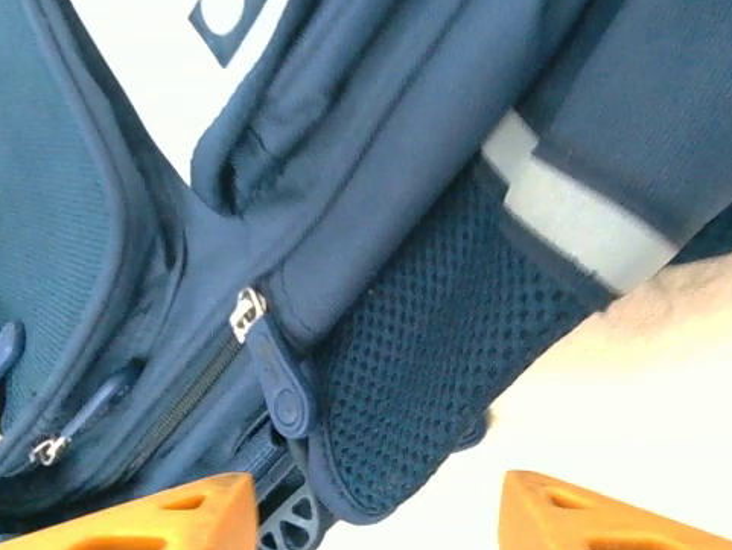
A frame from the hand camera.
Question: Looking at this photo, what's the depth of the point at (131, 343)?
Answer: 172 mm

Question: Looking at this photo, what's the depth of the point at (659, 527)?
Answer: 71 mm

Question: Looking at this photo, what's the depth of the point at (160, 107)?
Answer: 157 mm

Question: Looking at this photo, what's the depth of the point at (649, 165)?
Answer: 94 mm

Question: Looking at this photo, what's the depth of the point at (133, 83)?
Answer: 164 mm

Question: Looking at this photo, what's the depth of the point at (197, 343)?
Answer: 157 mm

